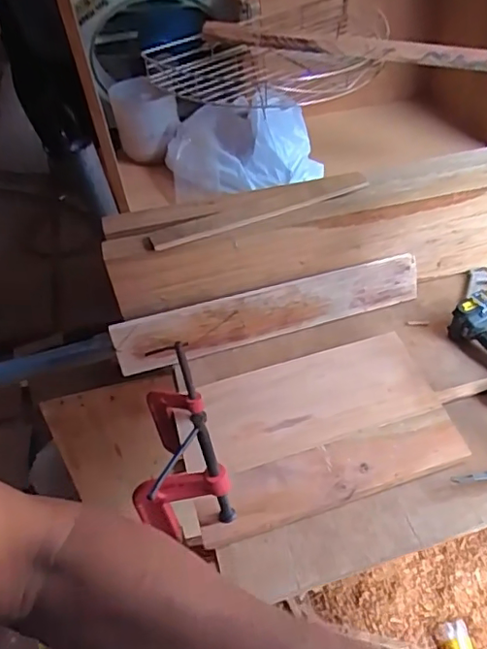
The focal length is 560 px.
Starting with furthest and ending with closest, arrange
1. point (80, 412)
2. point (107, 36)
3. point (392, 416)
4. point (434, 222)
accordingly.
point (107, 36)
point (80, 412)
point (434, 222)
point (392, 416)

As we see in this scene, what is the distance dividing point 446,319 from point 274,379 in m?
0.341

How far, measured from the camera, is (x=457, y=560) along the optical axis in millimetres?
1294

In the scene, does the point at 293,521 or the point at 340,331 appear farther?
the point at 340,331

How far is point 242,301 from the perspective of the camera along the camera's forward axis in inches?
37.50

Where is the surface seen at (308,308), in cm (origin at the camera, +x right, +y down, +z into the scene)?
(11.7, -2.7, 98.0)

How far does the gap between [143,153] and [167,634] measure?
1343 mm

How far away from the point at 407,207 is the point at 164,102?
63.5 cm

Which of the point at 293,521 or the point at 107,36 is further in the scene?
the point at 107,36

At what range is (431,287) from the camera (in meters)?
1.033

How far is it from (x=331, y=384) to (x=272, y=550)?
0.881 ft

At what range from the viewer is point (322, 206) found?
927 millimetres

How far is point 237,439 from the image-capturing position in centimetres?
82.4

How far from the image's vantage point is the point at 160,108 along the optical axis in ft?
4.251

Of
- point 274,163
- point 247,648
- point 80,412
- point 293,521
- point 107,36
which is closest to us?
point 247,648

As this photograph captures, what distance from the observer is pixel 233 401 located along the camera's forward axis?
2.861ft

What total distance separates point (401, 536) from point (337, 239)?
1.601 feet

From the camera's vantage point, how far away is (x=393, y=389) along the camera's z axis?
2.802 feet

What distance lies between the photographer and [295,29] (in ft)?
4.563

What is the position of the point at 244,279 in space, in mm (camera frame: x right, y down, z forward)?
(6, -75, 948)

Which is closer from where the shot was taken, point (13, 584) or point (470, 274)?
point (13, 584)

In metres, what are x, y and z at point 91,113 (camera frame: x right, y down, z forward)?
(-0.272, -0.387, 1.072)

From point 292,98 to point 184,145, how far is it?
322 millimetres
